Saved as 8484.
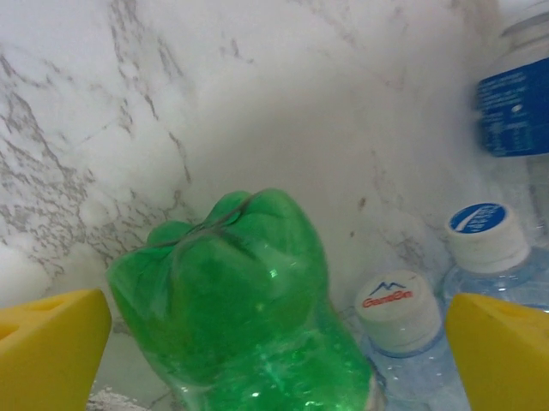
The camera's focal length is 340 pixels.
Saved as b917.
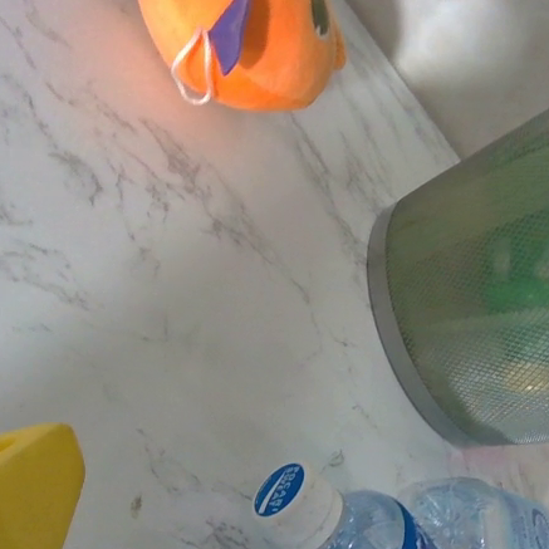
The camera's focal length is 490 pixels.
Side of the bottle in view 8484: right.
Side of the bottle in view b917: right.
